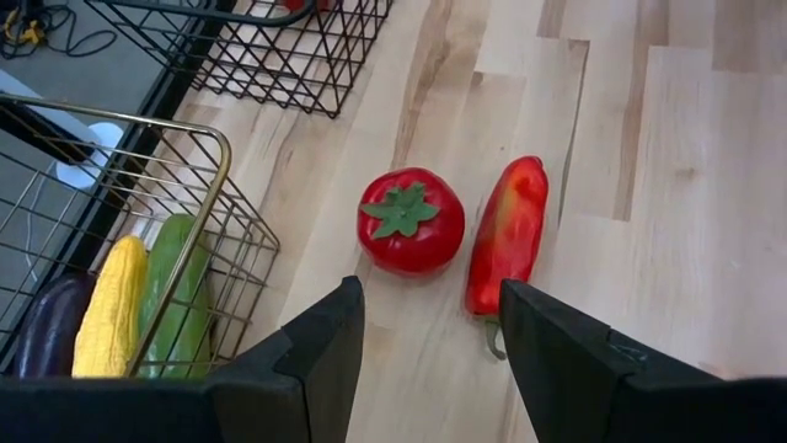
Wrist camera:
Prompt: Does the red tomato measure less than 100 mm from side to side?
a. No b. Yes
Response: b. Yes

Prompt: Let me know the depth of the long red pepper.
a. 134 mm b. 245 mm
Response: b. 245 mm

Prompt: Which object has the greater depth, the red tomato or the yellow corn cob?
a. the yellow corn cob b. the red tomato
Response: a. the yellow corn cob

